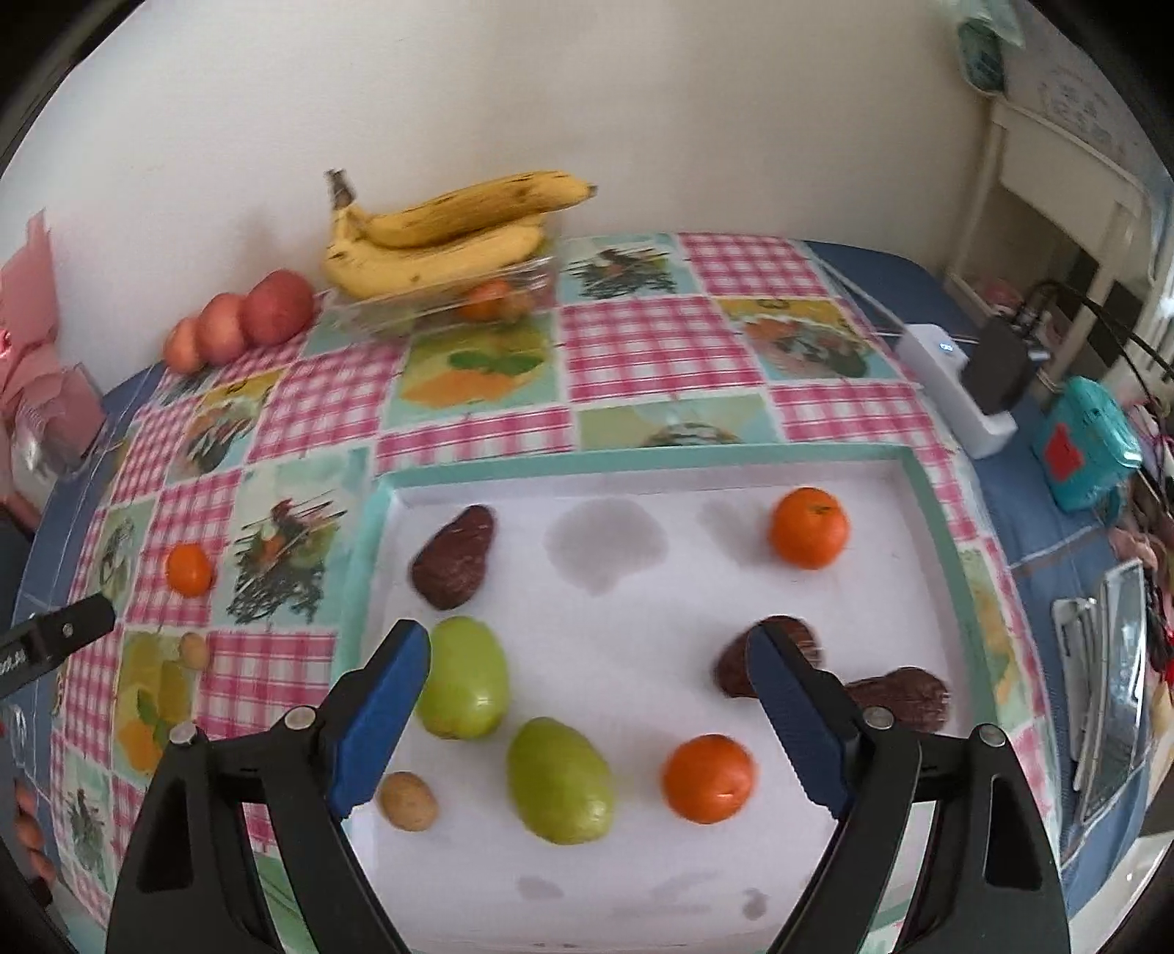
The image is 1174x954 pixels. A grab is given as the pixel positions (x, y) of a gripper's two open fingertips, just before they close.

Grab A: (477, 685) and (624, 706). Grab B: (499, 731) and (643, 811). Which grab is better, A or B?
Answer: B

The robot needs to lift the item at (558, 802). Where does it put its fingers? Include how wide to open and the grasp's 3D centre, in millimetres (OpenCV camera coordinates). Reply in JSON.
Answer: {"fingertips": [[487, 776], [643, 778]], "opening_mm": 61, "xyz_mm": [-8, 107, 151]}

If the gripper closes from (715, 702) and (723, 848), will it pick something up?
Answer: Yes

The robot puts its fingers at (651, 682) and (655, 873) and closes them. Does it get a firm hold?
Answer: No

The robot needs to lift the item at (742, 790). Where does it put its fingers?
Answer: [[680, 844], [723, 713]]

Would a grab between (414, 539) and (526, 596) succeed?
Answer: Yes

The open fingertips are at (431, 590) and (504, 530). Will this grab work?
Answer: No

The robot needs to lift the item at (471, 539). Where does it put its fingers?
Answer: [[405, 555], [524, 576]]

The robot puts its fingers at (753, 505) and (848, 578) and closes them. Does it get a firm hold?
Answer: Yes

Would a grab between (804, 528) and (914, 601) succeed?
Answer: No

